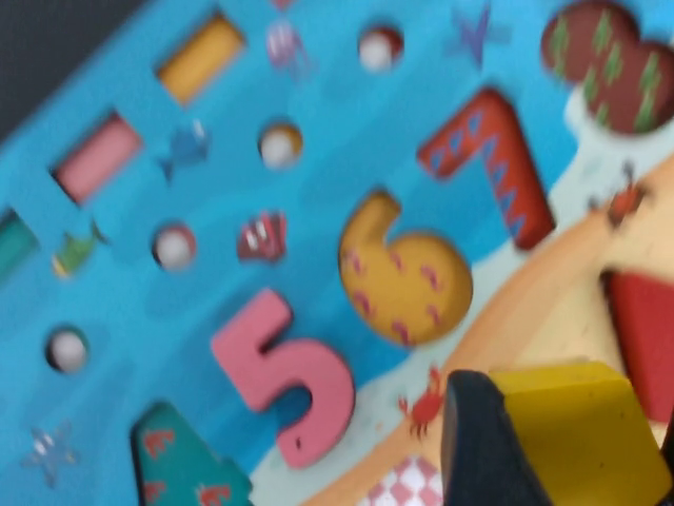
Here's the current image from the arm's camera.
(1) Estimate the yellow wooden block at column 216, row 42's real width, not how big it looks in the image.
Solution: 1.2 cm
(2) Let me know the length of the yellow wooden block at column 216, row 42.
Solution: 2.5 cm
(3) Work out whether the yellow wooden block at column 216, row 42 or the red triangle is the more distant one.
Solution: the yellow wooden block
